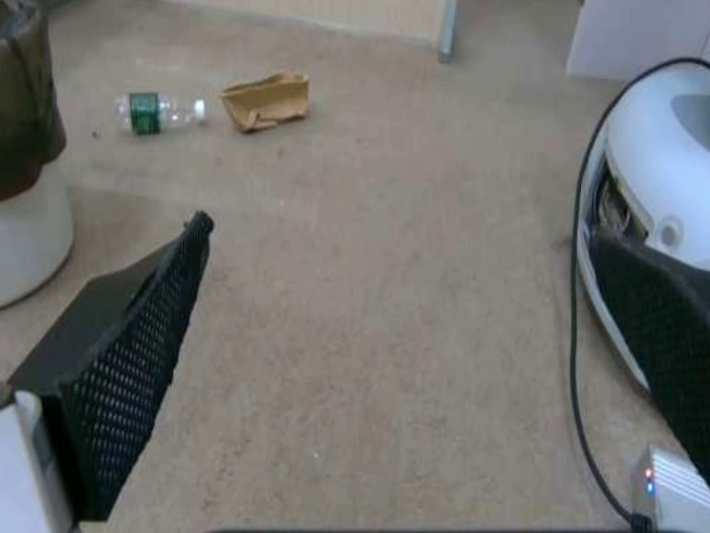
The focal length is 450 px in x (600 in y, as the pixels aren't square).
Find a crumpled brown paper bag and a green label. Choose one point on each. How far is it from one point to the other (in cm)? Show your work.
Crumpled brown paper bag: pixel (267, 102), depth ≈ 97.7 cm
Green label: pixel (155, 113), depth ≈ 91.1 cm
Gap across the image ≈ 21.6 cm
Depth gap = 97.7 − 91.1 = 6.6 cm
Distance = √(gap across the image² + depth gap²) = √(21.6² + 6.6²) = 22.6 cm
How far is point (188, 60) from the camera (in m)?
1.198
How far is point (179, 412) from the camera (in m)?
0.518
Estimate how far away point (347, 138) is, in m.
0.984
